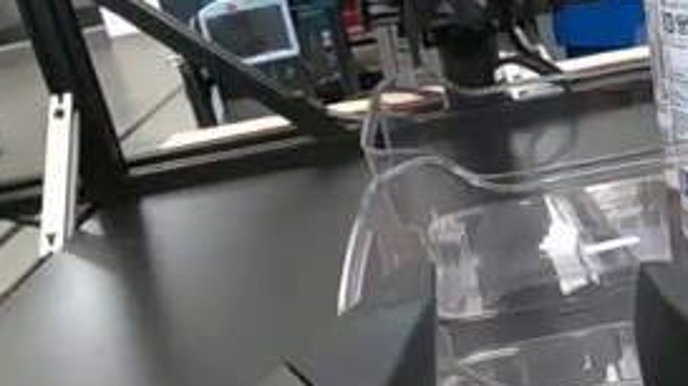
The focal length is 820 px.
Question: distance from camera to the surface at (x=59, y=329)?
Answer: roughly 57.7 centimeters

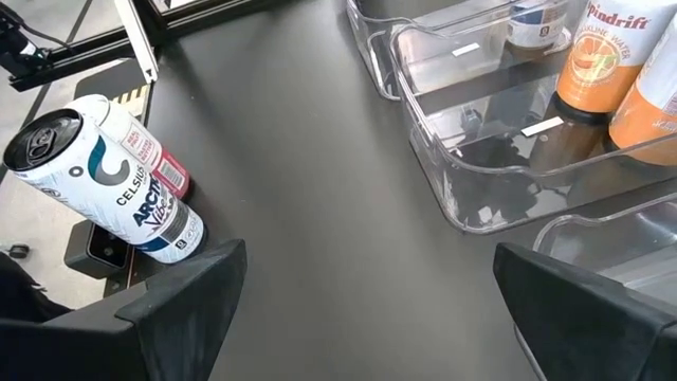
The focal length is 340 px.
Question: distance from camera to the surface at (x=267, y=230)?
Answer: roughly 34.3 centimeters

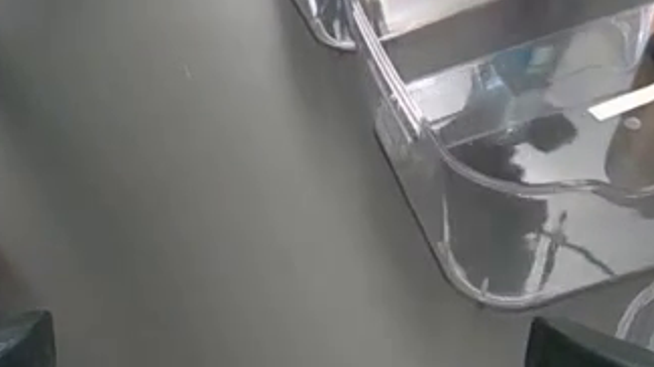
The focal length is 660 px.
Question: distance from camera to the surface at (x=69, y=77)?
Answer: roughly 43.7 centimeters

